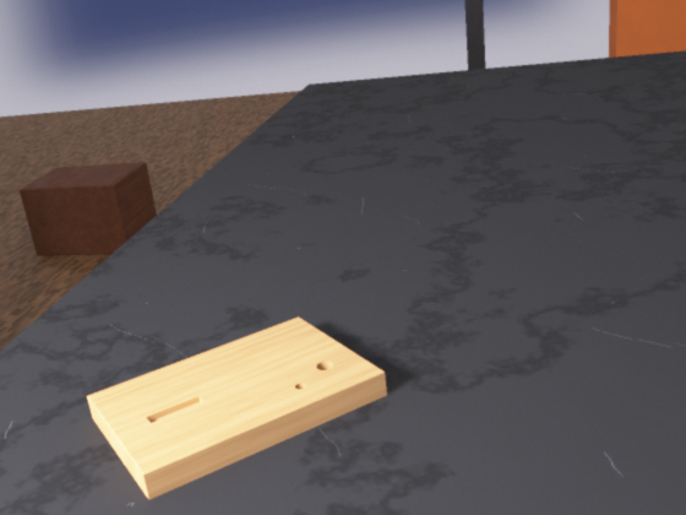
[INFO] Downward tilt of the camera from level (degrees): 22°
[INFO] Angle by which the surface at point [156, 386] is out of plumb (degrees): 90°
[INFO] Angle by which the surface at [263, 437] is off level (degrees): 90°
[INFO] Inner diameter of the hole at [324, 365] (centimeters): 0.9 centimetres
